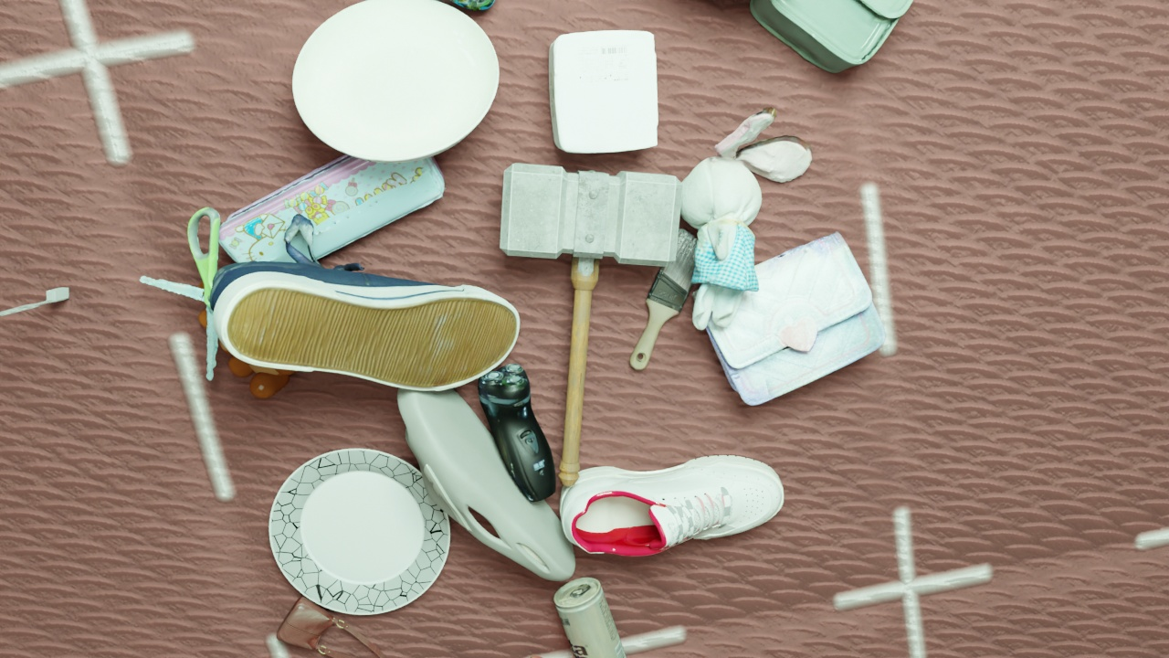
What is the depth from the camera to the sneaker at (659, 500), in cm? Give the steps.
Edges: (560, 517), (784, 496)
True size across the line of sight ≈ 23.0 cm
Apparent size = sqrt((784 - 560)^2 + (517 - 496)^2) = 225 px
Focal length ≈ 840 px
Depth = focal length * true size / apparent size = 840 * 23.0 / 225 = 85.9 cm
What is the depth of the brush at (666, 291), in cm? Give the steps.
Edges: (694, 235), (635, 369)
True size across the line of sight ≈ 14.9 cm
Apparent size = sqrt((694 - 635)^2 + (369 - 235)^2) = 146 px
Depth = focal length * true size / apparent size = 840 * 14.9 / 146 = 85.7 cm
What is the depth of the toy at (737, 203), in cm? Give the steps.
Edges: (774, 113), (693, 311)
True size across the line of sight ≈ 20.5 cm
Apparent size = sqrt((774 - 693)^2 + (311 - 113)^2) = 214 px
Depth = focal length * true size / apparent size = 840 * 20.5 / 214 = 80.5 cm
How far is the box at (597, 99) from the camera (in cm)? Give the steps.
Edges: (603, 30), (603, 153)
True size across the line of sight ≈ 11.7 cm
Apparent size = 153 - 30 = 123 px
Depth = focal length * true size / apparent size = 840 * 11.7 / 123 = 79.9 cm
